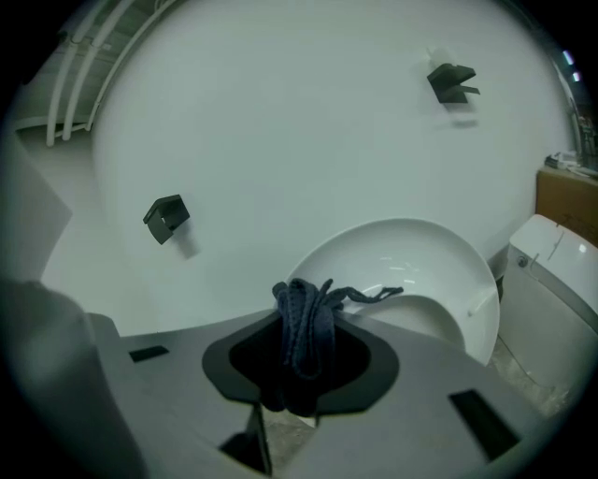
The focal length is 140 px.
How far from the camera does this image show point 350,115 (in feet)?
0.957

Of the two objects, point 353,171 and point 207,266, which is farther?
point 207,266

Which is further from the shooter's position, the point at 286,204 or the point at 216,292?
the point at 216,292

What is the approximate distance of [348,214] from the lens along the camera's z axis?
394mm

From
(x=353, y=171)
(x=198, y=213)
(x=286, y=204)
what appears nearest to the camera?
(x=353, y=171)

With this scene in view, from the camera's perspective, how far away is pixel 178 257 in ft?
1.810

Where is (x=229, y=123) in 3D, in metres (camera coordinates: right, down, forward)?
(-0.219, -0.359, 0.327)

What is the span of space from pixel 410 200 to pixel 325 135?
1.014 ft

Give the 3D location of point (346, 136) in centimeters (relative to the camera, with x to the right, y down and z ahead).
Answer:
(11.9, -28.0, 31.6)

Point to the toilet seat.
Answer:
(445, 327)

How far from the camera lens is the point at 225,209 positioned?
0.434 m

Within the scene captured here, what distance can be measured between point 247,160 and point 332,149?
0.245 m

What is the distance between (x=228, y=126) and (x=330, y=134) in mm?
306

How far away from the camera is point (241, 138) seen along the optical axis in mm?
345

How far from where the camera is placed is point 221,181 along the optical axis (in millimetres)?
400

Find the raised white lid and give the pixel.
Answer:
(401, 263)

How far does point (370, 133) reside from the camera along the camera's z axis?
0.303 meters

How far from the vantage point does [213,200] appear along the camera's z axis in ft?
1.402

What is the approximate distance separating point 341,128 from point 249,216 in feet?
1.218

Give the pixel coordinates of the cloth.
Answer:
[305, 324]
